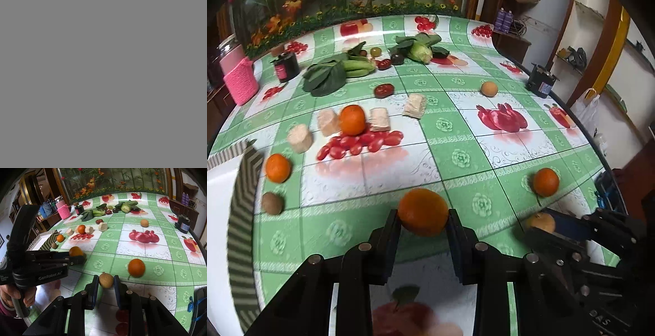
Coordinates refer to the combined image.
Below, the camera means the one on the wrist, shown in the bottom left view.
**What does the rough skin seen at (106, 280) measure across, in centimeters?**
The true width of the rough skin seen at (106, 280) is 2.1 cm.

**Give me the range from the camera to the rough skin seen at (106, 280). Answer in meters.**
From the viewpoint of this photo, the rough skin seen at (106, 280) is 0.106 m away.

